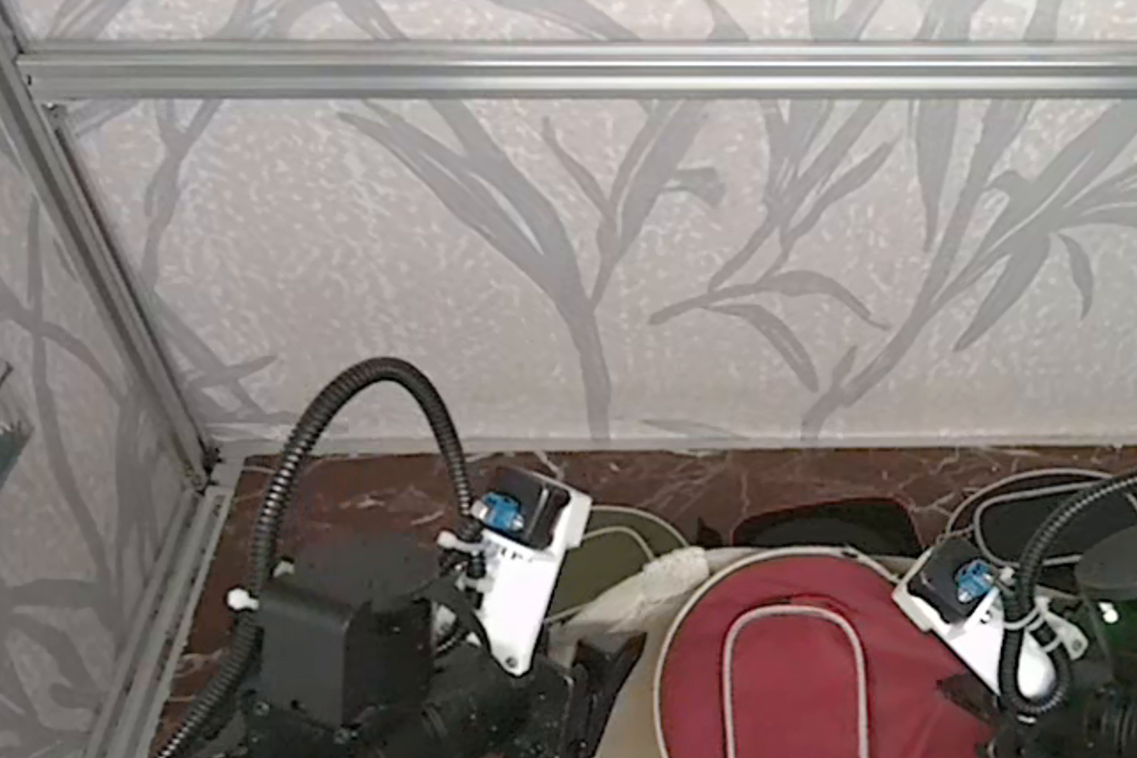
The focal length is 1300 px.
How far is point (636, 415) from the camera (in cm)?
123.5
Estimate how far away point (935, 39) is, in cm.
97.0
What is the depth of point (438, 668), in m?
0.605
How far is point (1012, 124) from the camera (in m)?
1.028
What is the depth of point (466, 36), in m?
0.962
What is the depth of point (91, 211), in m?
1.039
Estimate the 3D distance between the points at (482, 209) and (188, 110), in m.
0.230
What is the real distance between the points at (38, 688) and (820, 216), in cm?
73.4
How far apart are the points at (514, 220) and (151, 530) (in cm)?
46.0
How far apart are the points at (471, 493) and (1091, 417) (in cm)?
81.4
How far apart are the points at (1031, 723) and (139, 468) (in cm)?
92.0
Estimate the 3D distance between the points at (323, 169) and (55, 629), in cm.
43.0
